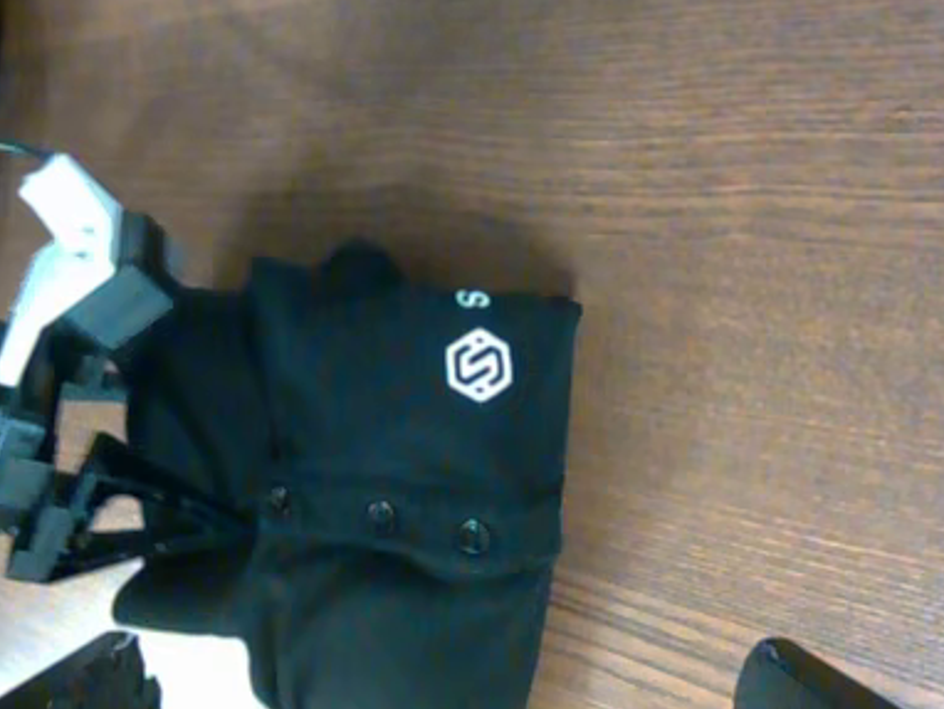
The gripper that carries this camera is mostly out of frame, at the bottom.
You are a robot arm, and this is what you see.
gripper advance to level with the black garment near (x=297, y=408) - 8.2 in
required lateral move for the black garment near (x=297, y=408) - left
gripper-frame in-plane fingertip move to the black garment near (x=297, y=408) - left by 2.3 in; down by 2.7 in
